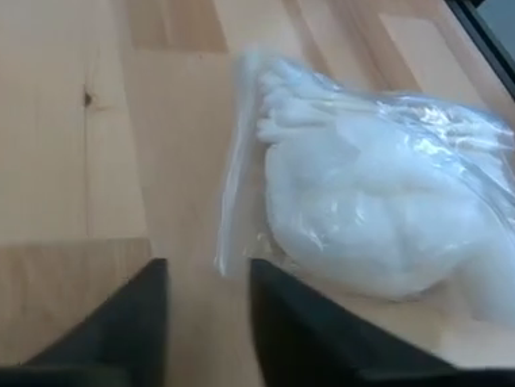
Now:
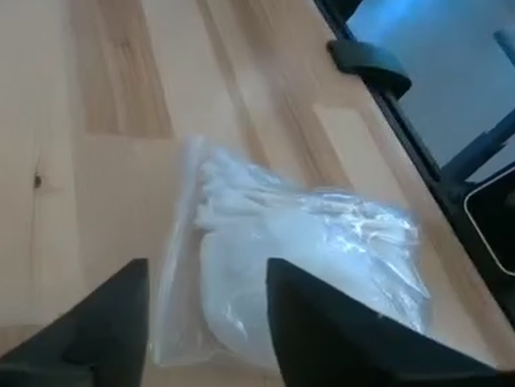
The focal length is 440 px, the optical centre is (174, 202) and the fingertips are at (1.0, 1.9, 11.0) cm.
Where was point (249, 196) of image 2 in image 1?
[316, 106]
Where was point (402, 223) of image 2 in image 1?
[494, 127]
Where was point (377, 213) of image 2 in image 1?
[464, 116]
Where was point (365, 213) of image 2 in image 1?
[450, 117]
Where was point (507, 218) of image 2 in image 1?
out of view
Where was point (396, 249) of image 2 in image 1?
[489, 156]
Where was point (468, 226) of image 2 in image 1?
out of view
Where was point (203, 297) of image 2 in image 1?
[270, 210]
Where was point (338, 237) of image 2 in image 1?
[422, 140]
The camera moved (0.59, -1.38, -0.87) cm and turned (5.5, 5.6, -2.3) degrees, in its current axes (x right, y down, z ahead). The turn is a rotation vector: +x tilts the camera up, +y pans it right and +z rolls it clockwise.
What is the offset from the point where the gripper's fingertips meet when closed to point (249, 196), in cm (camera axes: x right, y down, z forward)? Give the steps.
Match in image 1: (316, 106)
Lens distortion: small
Without the rotation = (316, 106) rotated by (-5.5, -5.6, 2.3) degrees = (271, 156)
Shift in y = 156 - 196 = -40 px
Pixels from centre = 156 - 202 = -46 px
Depth = (focal length * move down - pixels from centre * move ahead) / shift = (440 * (-1.38) - (-46) * (-0.87)) / (-40) = (-607.2 - 40.02) / (-40) = -647.22 / (-40) = 16.2 cm
Right of the camera = (x - centre x) * depth / focal length = (249 - 174) * 16.2 / 440 = 2.8 cm
Down from the camera = (y - centre y) * depth / focal length = (196 - 202) * 16.2 / 440 = -0.2 cm
Offset = (right, down, depth) - fingertips = (2.8, -0.2, 16.2) - (1.0, 1.9, 11.0) = (1.8, -2.1, 5.2) cm
Is that point where the fingertips would close? no
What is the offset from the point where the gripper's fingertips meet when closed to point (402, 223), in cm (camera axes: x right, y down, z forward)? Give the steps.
Match in image 1: (494, 127)
Lens distortion: small
Without the rotation = (494, 127) rotated by (-5.5, -5.6, 2.3) degrees = (431, 184)
Shift in y = 184 - 223 = -39 px
Pixels from centre = 184 - 202 = -18 px
Depth = (focal length * move down - pixels from centre * move ahead) / shift = (440 * (-1.38) - (-18) * (-0.87)) / (-39) = (-607.2 - 15.66) / (-39) = -622.86 / (-39) = 16.0 cm
Right of the camera = (x - centre x) * depth / focal length = (402 - 174) * 16.0 / 440 = 8.3 cm
Down from the camera = (y - centre y) * depth / focal length = (223 - 202) * 16.0 / 440 = 0.8 cm
Offset = (right, down, depth) - fingertips = (8.3, 0.8, 16.0) - (1.0, 1.9, 11.0) = (7.3, -1.1, 5.0) cm
Is that point where the fingertips would close? no
